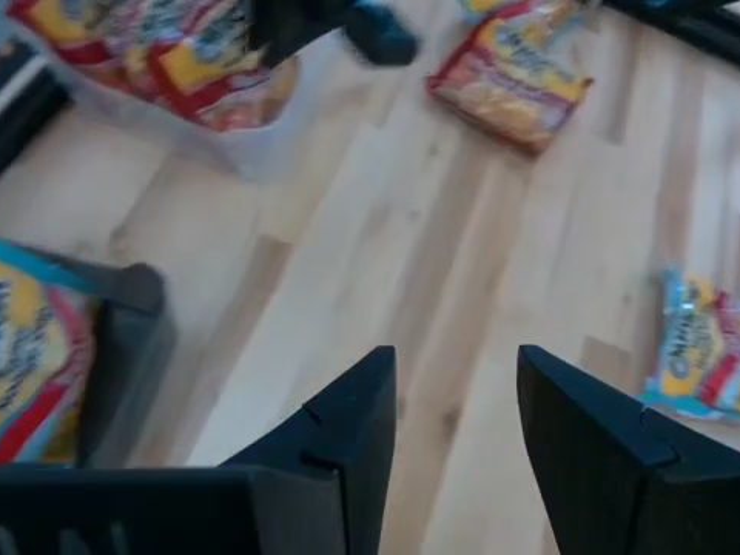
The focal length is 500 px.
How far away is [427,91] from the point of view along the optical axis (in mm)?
514

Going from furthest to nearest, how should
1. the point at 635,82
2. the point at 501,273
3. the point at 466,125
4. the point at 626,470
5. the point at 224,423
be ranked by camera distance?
the point at 635,82, the point at 466,125, the point at 501,273, the point at 224,423, the point at 626,470

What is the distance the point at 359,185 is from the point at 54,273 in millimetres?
244

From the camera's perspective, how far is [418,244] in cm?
44.4

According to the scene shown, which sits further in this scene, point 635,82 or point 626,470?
point 635,82

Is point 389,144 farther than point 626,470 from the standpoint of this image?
Yes

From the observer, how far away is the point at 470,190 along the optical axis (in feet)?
1.559

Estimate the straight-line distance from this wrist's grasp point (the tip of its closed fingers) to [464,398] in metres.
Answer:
0.305

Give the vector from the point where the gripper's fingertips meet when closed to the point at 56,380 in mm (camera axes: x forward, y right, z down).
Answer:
(196, -201, 40)

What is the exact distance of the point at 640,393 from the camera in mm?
421

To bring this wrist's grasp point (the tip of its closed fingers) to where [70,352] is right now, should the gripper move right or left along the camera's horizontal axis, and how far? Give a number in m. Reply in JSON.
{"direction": "left", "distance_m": 0.197}

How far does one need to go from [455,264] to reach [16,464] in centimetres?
33.3

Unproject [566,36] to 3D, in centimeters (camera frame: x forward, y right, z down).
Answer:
(58.3, 23.7, -29.1)

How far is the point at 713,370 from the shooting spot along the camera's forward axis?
1.329ft

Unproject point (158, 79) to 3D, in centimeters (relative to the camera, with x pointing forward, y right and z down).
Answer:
(37.6, -15.3, -14.4)

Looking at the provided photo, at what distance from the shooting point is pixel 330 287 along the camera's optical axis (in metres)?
0.417

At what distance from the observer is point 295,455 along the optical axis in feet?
0.202

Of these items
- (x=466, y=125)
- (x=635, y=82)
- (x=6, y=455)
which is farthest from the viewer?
(x=635, y=82)

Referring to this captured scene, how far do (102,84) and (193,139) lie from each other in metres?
0.072

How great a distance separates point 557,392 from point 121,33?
424mm

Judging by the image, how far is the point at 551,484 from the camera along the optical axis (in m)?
0.084

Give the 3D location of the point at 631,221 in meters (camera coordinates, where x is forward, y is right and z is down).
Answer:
(0.492, 0.268, -0.058)

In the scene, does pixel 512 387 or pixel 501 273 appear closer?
pixel 512 387

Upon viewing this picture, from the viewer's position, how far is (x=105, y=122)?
1.454 feet

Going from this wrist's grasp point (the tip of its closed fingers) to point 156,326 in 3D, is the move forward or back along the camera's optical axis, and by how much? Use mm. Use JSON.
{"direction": "forward", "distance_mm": 226}

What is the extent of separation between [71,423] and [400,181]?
0.314m

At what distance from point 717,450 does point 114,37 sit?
448 millimetres
